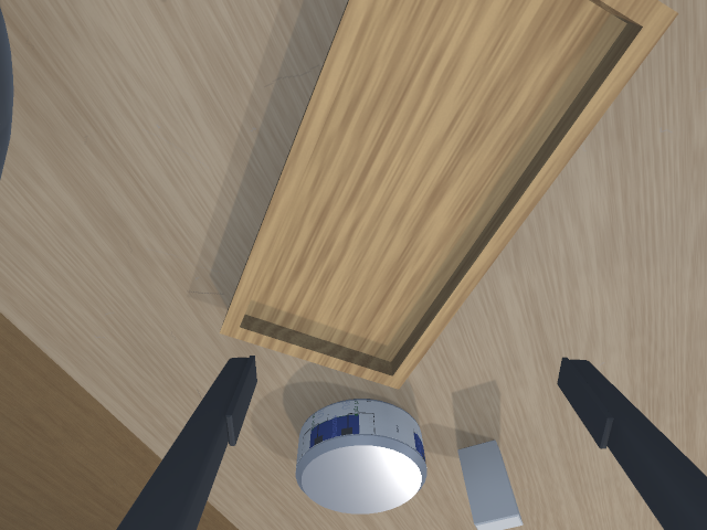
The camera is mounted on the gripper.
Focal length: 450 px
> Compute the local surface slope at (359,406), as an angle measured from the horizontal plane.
90 deg.
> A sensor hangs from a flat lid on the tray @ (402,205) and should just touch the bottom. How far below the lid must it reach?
1.1 cm.
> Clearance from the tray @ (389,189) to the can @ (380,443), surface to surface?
3.0 cm.
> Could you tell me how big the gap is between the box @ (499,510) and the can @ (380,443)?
3.0 cm.
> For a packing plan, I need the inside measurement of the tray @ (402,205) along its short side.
9.0 cm.
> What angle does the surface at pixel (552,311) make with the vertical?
90 deg.
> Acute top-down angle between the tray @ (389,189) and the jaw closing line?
65 deg.
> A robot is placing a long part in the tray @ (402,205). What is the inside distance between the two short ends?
19.5 cm.
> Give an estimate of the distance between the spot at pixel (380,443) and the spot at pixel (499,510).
9.1 cm.
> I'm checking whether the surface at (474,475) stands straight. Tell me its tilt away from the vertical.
0 deg.
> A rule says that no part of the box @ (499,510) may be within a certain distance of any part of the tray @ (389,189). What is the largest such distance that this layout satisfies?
9.9 cm.
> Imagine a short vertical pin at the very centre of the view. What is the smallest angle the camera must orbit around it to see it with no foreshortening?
57 deg.
